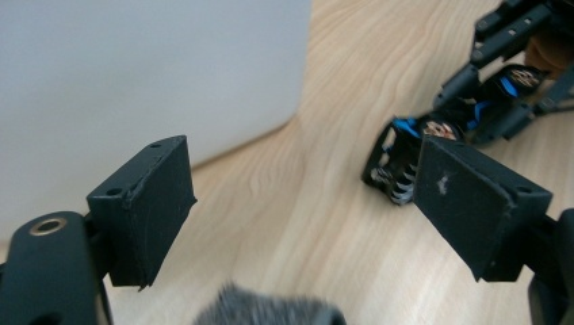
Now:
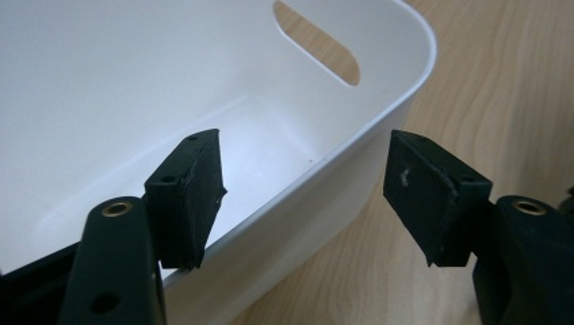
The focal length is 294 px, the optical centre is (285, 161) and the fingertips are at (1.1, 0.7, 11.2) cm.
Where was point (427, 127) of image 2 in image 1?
[361, 70]
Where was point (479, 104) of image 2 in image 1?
[407, 59]
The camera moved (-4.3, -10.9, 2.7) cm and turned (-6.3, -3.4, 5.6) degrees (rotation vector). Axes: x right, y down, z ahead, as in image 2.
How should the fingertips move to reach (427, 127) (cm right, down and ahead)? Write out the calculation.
In image 1: (361, 70)
Lens distortion: small
Without the rotation = (361, 70) rotated by (6.3, 3.4, -5.6) degrees = (372, 23)
Parallax in y = 23 - 127 = -104 px
Pixels from centre = 23 - 161 = -138 px
Depth = (focal length * move down - pixels from centre * move ahead) / parallax = (294 * (-10.9) - (-138) * 2.7) / (-104) = (-3204.6 - (-372.6)) / (-104) = -2832 / (-104) = 27.2 cm
Right of the camera = (x - centre x) * depth / focal length = (427 - 285) * 27.2 / 294 = 13.1 cm
Down from the camera = (y - centre y) * depth / focal length = (127 - 161) * 27.2 / 294 = -3.1 cm
From the fingertips = (right, down, depth) - fingertips = (13.1, -3.1, 27.2) - (1.1, 0.7, 11.2) = (12.0, -3.8, 16.0) cm
Would closing now pinch that exact spot? no
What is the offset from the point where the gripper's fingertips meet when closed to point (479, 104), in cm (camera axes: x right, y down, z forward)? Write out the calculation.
In image 1: (407, 59)
Lens distortion: small
Without the rotation = (407, 59) rotated by (6.3, 3.4, -5.6) degrees = (422, 4)
Parallax in y = 4 - 104 = -100 px
Pixels from centre = 4 - 161 = -157 px
Depth = (focal length * move down - pixels from centre * move ahead) / parallax = (294 * (-10.9) - (-157) * 2.7) / (-100) = (-3204.6 - (-423.9)) / (-100) = -2780.7 / (-100) = 27.8 cm
Right of the camera ≈ 18.6 cm
Down from the camera ≈ -5.4 cm
From the fingertips = (right, down, depth) - fingertips = (18.6, -5.4, 27.8) - (1.1, 0.7, 11.2) = (17.5, -6.1, 16.6) cm
Would closing now pinch that exact spot? no
